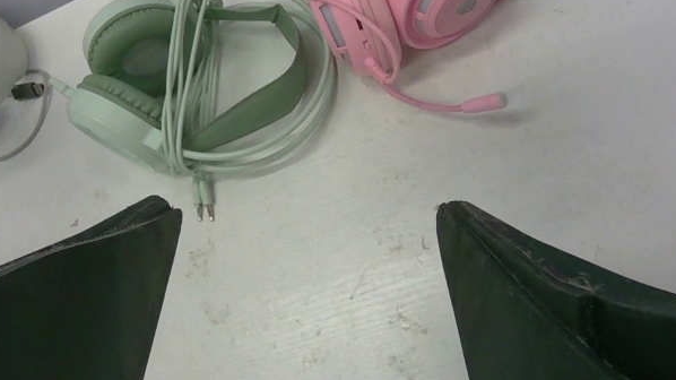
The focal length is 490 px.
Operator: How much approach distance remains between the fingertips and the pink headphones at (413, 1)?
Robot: About 20.4 cm.
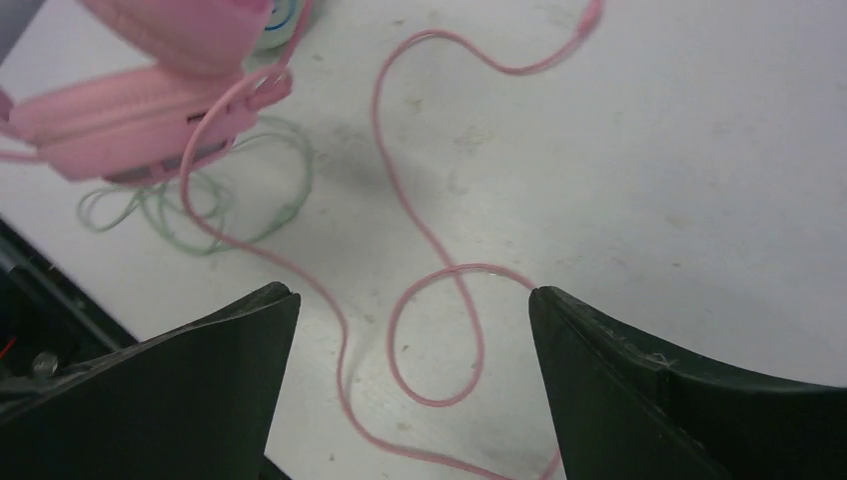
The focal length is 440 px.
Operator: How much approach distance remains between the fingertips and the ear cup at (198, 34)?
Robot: About 9.0 cm.
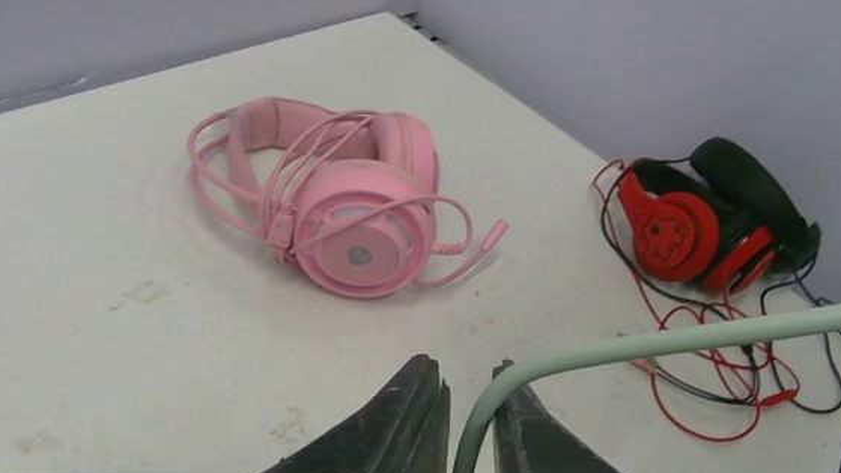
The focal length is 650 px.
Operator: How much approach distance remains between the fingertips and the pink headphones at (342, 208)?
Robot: About 24.3 cm.
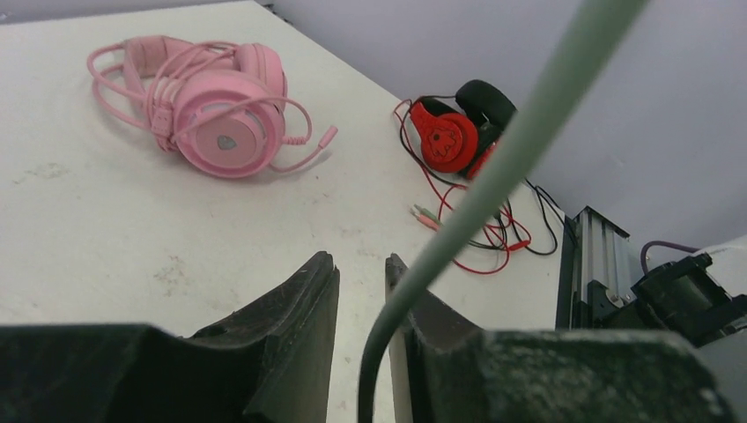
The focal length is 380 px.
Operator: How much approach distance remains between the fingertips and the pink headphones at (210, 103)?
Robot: About 20.7 cm.
